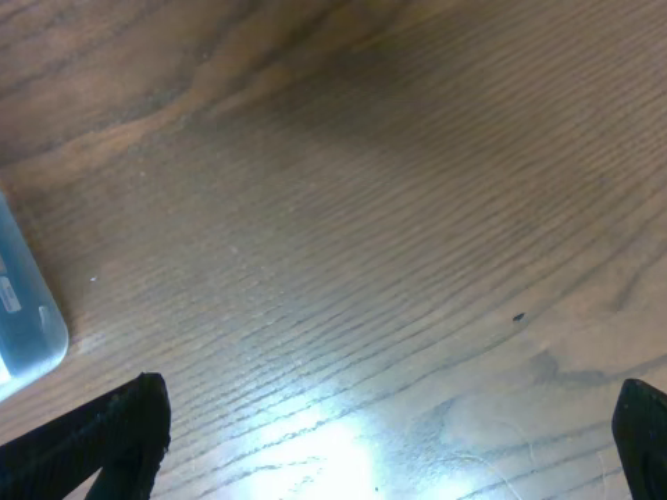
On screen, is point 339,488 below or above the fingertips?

In the frame, point 339,488 is below the fingertips.

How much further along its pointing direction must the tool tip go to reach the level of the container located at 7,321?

The container located at 7,321: 8.4 cm.

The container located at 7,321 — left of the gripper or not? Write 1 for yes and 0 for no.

1

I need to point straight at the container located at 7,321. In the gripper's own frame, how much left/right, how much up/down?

Shift 16.1 cm left and 3.4 cm down.

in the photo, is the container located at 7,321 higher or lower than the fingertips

The container located at 7,321 is higher in the photo.

